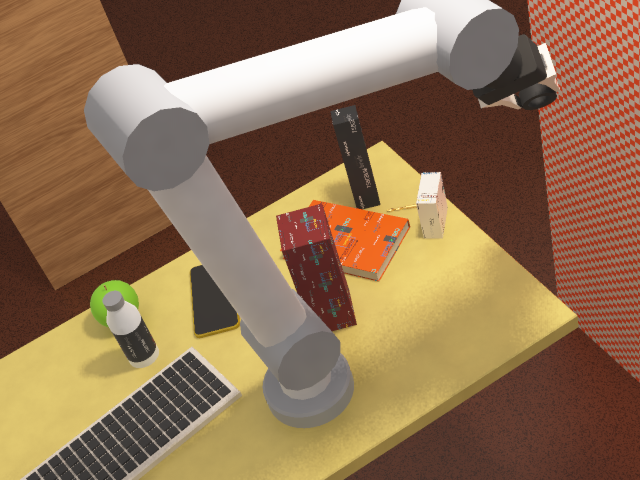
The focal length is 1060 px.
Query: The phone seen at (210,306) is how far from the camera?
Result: 5.6 feet
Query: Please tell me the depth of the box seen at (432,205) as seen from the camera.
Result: 5.4 feet
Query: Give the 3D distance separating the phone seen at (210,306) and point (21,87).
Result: 3.7 feet
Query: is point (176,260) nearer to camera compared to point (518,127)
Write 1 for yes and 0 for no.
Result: 1
